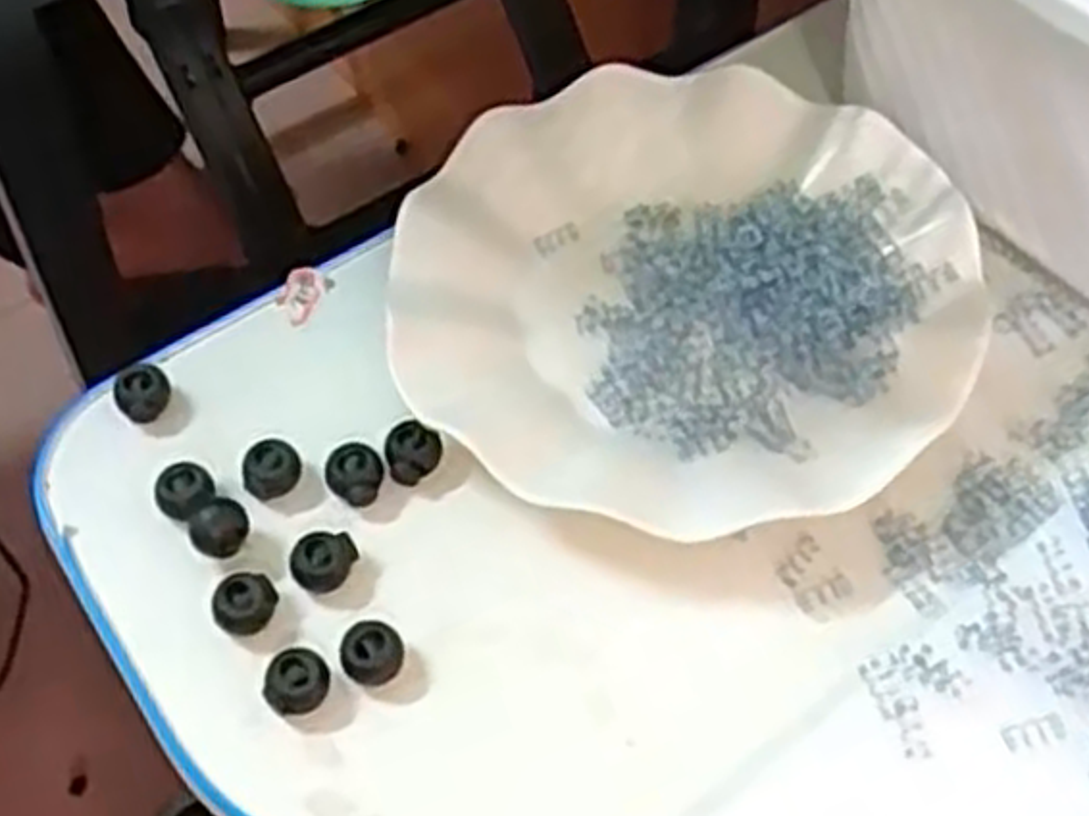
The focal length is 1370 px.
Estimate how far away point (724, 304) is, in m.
0.434
